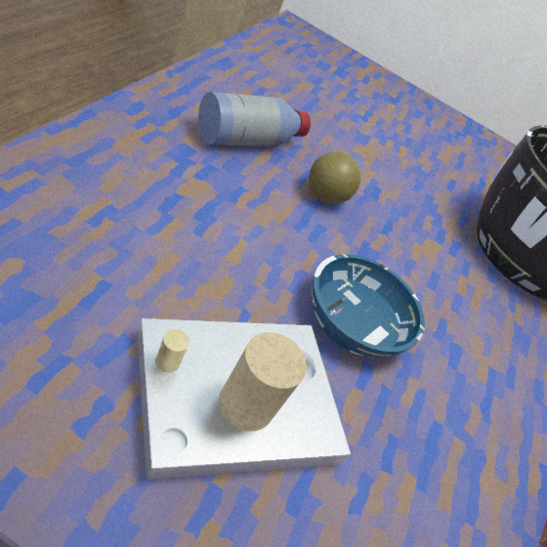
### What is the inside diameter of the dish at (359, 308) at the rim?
About 10 centimeters

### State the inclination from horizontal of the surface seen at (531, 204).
About 88°

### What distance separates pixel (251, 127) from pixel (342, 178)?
About 11 centimeters

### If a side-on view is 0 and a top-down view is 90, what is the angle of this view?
About 43°

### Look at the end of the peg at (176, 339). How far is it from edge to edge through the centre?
About 2 centimeters

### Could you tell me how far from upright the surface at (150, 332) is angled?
About 90°

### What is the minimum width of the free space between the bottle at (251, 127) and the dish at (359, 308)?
About 18 centimeters

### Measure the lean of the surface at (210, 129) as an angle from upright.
About 0°

